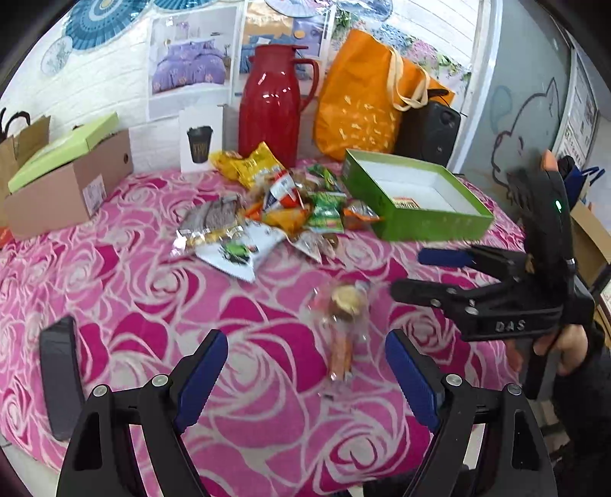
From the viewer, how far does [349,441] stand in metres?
0.150

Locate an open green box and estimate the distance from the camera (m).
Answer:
(432,226), 0.341 m

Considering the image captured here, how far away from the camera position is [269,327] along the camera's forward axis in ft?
0.712

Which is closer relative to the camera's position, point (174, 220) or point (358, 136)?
point (174, 220)

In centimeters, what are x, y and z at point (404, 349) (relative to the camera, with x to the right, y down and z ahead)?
(4.2, 3.5, 9.1)

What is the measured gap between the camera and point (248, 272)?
24.5 cm

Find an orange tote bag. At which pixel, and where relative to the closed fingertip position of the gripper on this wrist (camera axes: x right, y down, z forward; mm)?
[363,103], offset (130, -413, 303)

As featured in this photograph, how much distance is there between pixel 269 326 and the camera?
0.218 m

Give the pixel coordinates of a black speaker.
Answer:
[432,130]

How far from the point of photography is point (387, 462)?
13.7 centimetres

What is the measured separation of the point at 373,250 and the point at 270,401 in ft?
0.788

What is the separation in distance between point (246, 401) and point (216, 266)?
0.148 metres

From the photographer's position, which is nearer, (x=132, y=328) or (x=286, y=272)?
(x=132, y=328)

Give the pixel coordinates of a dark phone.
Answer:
(61, 375)

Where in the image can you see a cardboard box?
(69, 184)

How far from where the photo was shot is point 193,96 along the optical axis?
385mm

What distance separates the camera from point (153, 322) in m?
0.197

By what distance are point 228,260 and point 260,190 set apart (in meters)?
0.133

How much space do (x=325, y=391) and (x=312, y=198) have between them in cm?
26.0

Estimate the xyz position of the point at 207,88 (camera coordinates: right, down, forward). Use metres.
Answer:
(-0.226, -0.409, 0.384)

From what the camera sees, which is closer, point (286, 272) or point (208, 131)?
point (286, 272)

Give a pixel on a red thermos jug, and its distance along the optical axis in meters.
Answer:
(273, 103), 0.372 meters

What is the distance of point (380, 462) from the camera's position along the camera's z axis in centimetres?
13.7
